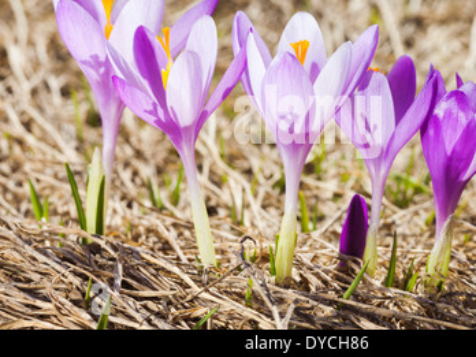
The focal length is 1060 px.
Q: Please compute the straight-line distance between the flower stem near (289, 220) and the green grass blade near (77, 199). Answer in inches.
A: 3.0 inches
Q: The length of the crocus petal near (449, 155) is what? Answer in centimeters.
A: 4.2 centimeters
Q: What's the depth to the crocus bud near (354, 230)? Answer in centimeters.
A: 32.8 centimeters
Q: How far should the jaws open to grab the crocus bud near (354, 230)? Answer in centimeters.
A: 0.8 centimeters
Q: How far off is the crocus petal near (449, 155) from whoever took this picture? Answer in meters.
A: 0.311 meters
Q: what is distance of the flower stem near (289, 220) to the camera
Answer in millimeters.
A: 317 millimeters
